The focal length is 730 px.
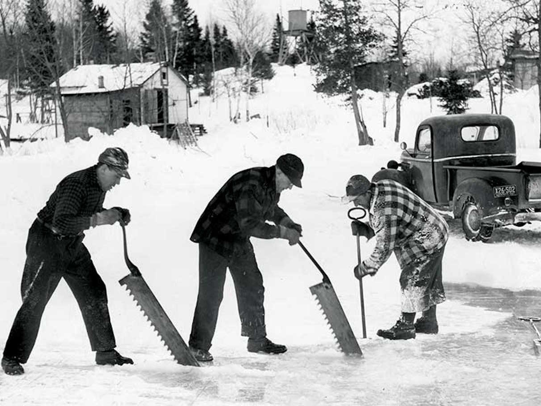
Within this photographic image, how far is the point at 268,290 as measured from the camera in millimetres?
7102

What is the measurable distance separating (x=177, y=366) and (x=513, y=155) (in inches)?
302

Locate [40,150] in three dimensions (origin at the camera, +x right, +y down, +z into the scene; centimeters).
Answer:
(-534, -121, 1696)

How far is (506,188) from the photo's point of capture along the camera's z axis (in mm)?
8701

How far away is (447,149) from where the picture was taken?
1030 centimetres

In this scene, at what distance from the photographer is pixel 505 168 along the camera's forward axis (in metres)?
8.86

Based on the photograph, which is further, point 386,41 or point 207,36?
point 207,36

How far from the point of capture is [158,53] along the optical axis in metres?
29.5

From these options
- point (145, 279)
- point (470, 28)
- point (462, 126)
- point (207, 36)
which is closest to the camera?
point (145, 279)

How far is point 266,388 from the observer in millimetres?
4067

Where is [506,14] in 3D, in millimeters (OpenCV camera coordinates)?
(6017, -4809, 18540)

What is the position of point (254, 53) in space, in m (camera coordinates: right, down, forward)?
(-0.70, -6.66, 32.51)

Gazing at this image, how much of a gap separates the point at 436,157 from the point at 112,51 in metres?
23.3

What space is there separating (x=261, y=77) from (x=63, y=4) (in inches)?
531

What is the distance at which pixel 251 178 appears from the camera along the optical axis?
459 cm

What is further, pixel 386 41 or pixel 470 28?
pixel 386 41

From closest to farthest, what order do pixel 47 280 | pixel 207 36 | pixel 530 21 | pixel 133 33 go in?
pixel 47 280 → pixel 530 21 → pixel 133 33 → pixel 207 36

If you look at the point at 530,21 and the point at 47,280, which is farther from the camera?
the point at 530,21

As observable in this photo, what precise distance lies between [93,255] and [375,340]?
14.6ft

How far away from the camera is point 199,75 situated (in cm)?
3984

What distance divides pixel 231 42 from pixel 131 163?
2108 centimetres

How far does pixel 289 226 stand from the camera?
4.86m

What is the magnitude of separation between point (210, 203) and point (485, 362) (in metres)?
2.01
